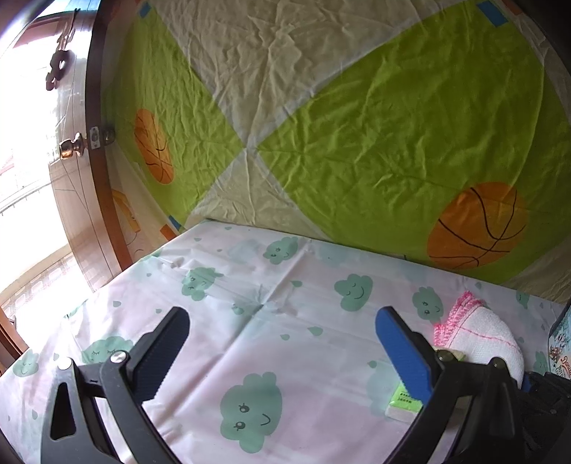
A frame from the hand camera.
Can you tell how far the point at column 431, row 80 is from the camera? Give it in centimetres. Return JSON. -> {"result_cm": 15.1}
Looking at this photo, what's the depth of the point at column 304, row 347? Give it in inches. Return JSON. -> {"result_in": 7.0}
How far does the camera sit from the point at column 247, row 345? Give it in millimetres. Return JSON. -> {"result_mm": 178}
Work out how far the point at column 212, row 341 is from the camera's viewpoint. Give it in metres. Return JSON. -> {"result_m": 0.179}
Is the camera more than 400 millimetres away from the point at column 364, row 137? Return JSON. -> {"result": false}
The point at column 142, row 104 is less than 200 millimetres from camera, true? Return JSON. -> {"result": false}
